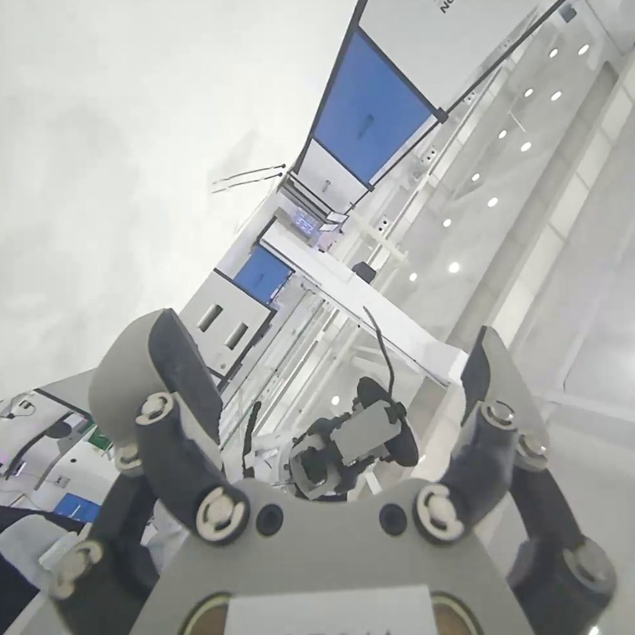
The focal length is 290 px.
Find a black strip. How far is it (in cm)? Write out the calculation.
Location: (438, 113)
Edges: (355, 30), (445, 120)
Span in the image = sqrt((445 - 355)^2 + (120 - 30)^2) = 127 px
True span ≈ 89.5 cm
Depth = focal length * true span / span in the image = 290 * 89.5 / 127 = 204.4 cm
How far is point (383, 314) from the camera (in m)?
4.704
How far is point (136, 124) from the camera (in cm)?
17.5
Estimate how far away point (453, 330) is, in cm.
522.8
